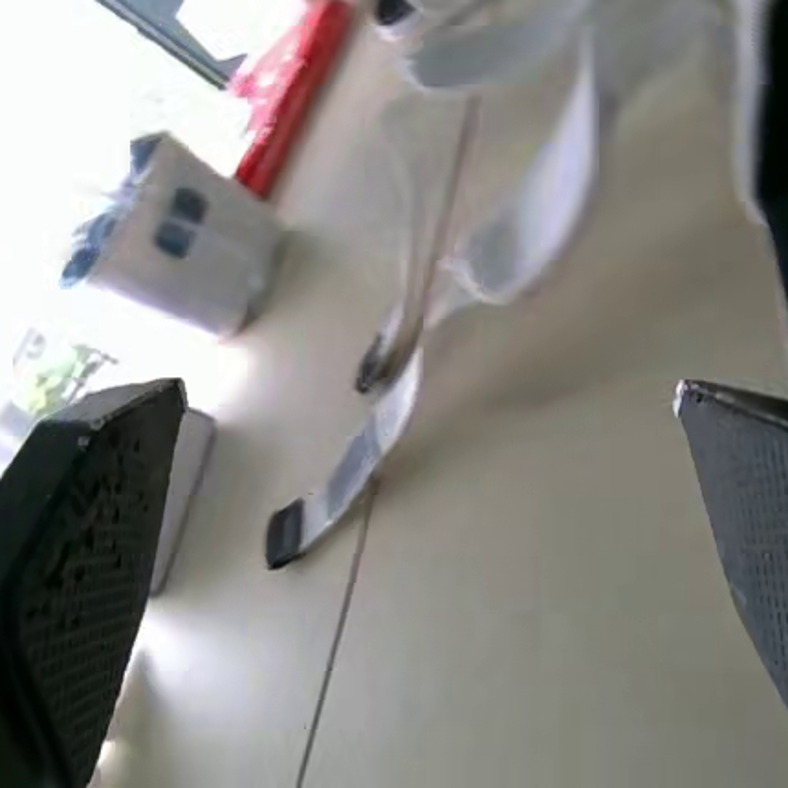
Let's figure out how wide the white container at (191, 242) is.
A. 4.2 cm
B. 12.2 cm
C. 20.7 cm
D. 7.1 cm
B
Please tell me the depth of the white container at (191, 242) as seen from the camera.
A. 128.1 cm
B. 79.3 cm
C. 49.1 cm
C
